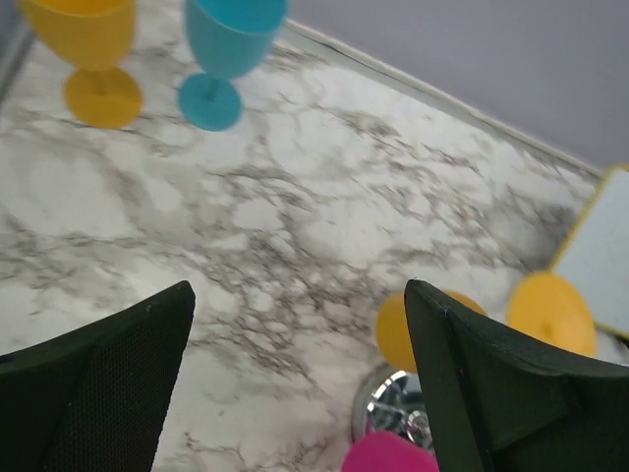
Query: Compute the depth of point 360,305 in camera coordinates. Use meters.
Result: 0.464 m.
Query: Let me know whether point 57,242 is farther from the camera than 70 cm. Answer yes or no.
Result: No
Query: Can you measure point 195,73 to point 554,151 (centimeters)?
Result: Close to 60.7 cm.
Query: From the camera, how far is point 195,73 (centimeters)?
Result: 45.0 cm or so.
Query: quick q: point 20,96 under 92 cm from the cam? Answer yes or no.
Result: Yes
